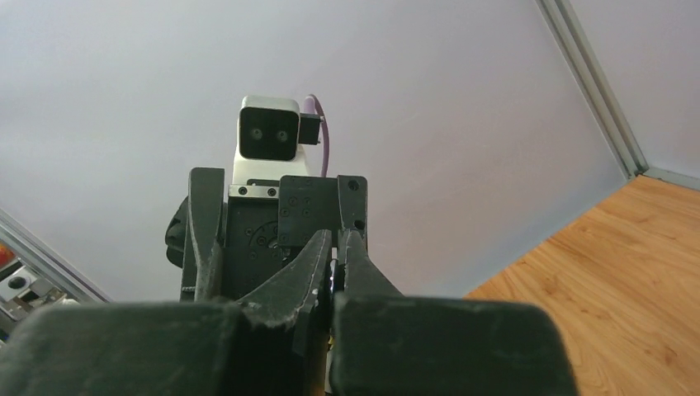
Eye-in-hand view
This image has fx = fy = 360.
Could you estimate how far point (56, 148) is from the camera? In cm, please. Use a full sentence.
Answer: Relative to the camera, point (56, 148) sits at a depth of 63 centimetres.
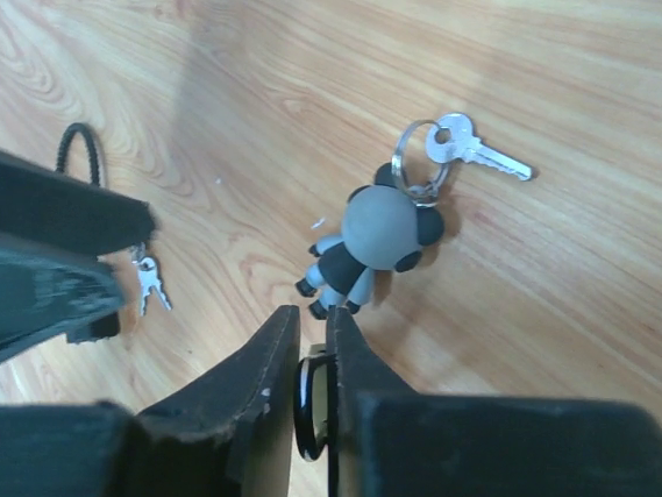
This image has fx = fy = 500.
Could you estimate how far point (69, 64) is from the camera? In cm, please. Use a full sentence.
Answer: Relative to the camera, point (69, 64) sits at a depth of 33 centimetres.
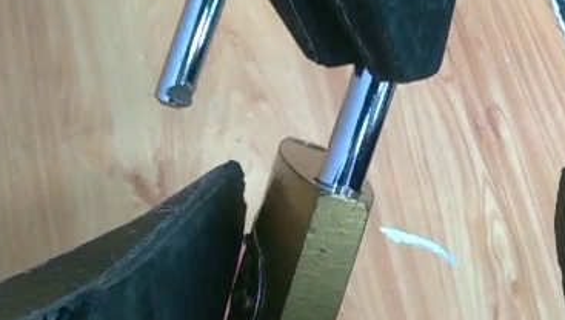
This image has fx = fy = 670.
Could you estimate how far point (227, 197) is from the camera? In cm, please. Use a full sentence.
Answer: Relative to the camera, point (227, 197) sits at a depth of 14 centimetres.
